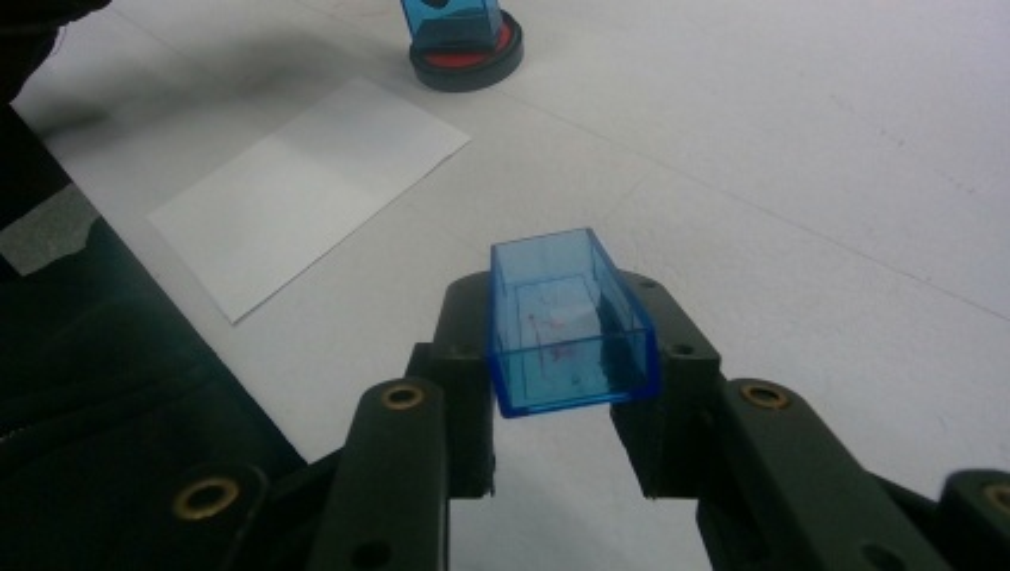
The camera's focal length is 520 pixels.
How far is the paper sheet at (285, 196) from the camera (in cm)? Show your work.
Physical size: about 14.7 cm
Edges: (192, 269), (409, 102)
Size in the image = sqrt((409 - 192)^2 + (269 - 102)^2) = 274 px
Depth = focal length * physical size / size in the image = 520 * 14.7 / 274 = 27.9 cm
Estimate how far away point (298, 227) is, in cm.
25.7
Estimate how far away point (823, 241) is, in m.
0.211
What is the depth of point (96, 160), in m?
0.314
